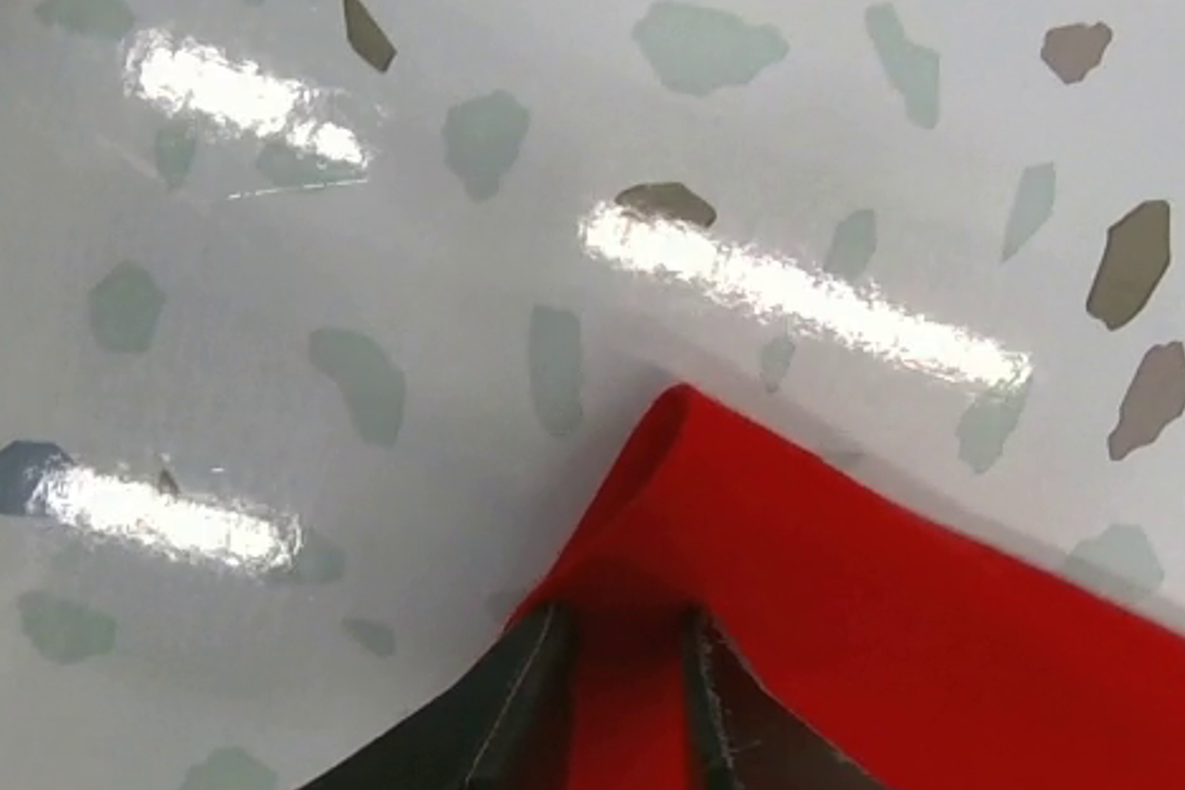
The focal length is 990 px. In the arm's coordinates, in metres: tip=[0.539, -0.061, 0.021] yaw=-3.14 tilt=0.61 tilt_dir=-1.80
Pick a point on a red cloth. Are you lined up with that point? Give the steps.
Red cloth: at (996, 692)
Where the gripper would land if it went straight down: (621, 619)
Gap right in the picture ≈ 0.064 m
Gap up in the picture ≈ -0.018 m
Picture right, in the arm's axes = (cos(yaw), sin(yaw)) = (cos(-3.14), sin(-3.14)) = (-1.000, -0.002)
Picture up, in the arm's axes = (-sin(yaw), cos(yaw)) = (0.002, -1.000)
Move = gap right × picture right + gap up × picture up = 0.064 × (-1.000, -0.002) + (-0.018) × (0.002, -1.000) = (-0.064, 0.018) m
New position = tip + move = (0.539, -0.061) + (-0.064, 0.018) = (0.475, -0.043) m
Length of the move = √((-0.064)² + 0.018²) = 0.066 m
Lined up (within 0.02 m)? 0.066 ≥ 0.02, so no
